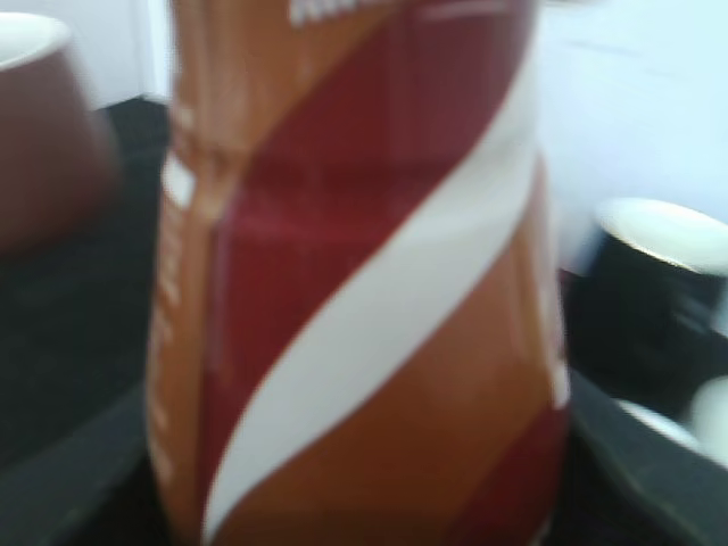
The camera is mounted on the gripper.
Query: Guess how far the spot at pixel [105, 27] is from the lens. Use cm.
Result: Depth: 71.9 cm.
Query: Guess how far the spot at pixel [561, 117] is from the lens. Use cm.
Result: Depth: 50.7 cm.
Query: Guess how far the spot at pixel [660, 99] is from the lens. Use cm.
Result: Depth: 45.8 cm.
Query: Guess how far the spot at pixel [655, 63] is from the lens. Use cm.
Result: Depth: 45.0 cm.
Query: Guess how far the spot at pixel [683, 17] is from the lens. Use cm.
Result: Depth: 42.6 cm.
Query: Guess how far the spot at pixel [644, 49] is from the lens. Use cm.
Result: Depth: 45.1 cm.
